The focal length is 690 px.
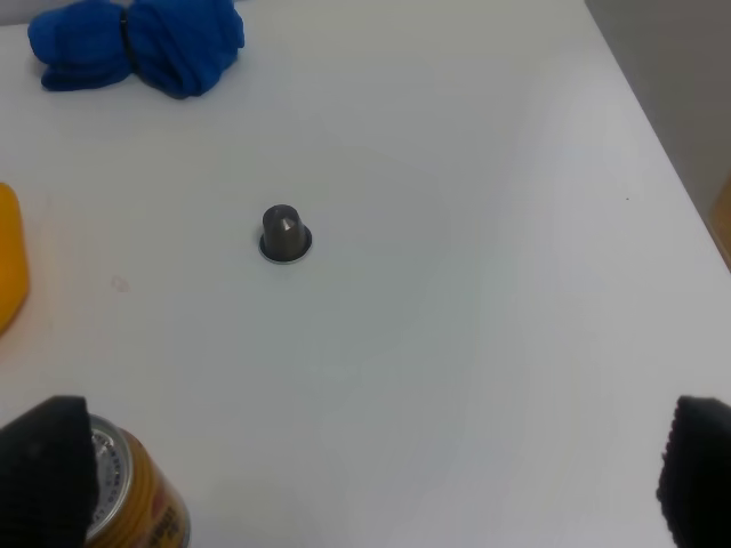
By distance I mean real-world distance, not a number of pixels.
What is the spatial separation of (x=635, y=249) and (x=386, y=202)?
170mm

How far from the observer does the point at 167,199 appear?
49.6 centimetres

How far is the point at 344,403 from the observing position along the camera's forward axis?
0.401 m

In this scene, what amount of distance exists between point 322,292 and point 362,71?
0.738ft

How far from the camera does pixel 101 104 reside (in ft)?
1.827

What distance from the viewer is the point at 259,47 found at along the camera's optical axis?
60.0 cm

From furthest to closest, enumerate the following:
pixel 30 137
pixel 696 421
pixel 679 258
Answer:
pixel 30 137, pixel 679 258, pixel 696 421

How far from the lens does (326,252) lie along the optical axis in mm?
466

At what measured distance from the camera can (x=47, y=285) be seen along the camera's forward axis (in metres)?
0.452

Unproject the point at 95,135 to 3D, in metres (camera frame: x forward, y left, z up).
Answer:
(0.535, 0.208, 0.106)

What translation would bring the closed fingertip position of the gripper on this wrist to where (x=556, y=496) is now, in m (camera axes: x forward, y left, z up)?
(0.249, -0.097, -0.087)

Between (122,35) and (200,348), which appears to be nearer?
(200,348)

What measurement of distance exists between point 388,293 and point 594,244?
0.143m

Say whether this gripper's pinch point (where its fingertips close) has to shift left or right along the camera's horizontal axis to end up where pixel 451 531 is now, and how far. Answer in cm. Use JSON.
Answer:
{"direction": "right", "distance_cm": 4.1}

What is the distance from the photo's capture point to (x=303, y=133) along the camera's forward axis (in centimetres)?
53.6

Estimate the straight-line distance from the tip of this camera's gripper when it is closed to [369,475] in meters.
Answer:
0.268

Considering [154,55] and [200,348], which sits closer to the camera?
[200,348]

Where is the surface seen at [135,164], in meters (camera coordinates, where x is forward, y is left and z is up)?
(0.517, 0.171, 0.081)

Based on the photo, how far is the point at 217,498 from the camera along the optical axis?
0.370 m

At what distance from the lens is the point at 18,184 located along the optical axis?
0.505 meters

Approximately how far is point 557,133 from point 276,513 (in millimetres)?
343

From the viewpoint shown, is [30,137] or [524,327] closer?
[524,327]

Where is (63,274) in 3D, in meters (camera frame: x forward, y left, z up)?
(0.458, 0.198, 0.000)

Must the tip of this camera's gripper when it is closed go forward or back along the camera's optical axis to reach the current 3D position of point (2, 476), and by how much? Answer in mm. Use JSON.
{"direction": "back", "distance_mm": 29}

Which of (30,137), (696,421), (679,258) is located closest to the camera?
(696,421)

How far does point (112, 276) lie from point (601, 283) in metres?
0.316
